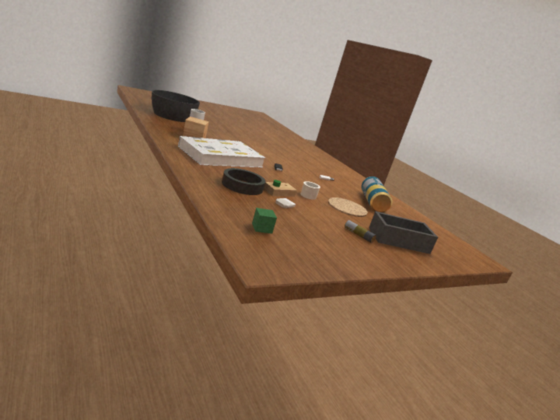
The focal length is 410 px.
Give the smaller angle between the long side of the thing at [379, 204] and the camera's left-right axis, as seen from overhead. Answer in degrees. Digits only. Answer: 89
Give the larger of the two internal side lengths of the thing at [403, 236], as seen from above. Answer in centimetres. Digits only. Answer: 10.4
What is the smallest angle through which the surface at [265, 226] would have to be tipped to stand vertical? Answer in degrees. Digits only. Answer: 0
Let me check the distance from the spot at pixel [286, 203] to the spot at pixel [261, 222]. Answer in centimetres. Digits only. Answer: 15.6
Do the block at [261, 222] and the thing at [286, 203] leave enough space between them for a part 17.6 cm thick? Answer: No.
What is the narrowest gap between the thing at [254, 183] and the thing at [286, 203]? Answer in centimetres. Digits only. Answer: 4.2
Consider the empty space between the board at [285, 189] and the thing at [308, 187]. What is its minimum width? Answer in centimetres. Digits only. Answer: 2.4
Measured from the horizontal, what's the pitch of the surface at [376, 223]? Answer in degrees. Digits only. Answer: 90
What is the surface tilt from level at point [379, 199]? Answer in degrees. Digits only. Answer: 89
